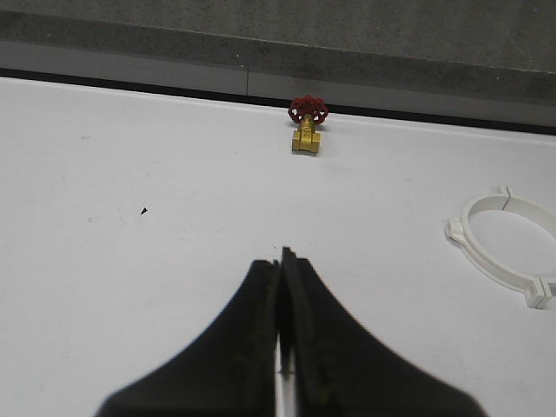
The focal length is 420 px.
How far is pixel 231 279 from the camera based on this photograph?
0.39m

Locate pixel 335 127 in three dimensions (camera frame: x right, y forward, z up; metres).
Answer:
(0.078, 0.583, 0.085)

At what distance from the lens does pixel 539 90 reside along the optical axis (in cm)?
56.5

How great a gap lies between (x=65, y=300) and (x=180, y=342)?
0.11m

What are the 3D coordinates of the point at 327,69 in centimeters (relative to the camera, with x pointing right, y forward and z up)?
(6.4, 56.6, 15.9)

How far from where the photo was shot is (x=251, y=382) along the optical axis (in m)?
0.06

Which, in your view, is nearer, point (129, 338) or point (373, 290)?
point (129, 338)

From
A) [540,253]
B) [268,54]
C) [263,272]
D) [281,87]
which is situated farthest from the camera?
[281,87]

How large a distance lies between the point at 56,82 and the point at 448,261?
55.8 cm

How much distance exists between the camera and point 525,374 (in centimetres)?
34.5

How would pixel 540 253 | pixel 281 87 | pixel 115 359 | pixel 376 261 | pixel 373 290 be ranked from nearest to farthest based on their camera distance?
1. pixel 115 359
2. pixel 373 290
3. pixel 376 261
4. pixel 540 253
5. pixel 281 87

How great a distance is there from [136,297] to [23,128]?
11.69 inches

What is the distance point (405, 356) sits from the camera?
34.7 cm

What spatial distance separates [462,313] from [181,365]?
37.2cm

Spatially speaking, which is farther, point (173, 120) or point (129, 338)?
point (173, 120)

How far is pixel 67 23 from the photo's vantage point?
0.55m

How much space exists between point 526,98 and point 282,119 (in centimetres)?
32.8

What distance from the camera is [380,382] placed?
0.06 meters

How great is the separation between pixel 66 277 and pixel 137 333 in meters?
0.09

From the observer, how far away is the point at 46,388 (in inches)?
12.08

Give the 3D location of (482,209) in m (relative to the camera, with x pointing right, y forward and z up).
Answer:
(0.231, 0.485, -0.023)

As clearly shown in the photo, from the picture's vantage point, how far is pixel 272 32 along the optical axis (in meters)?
0.56
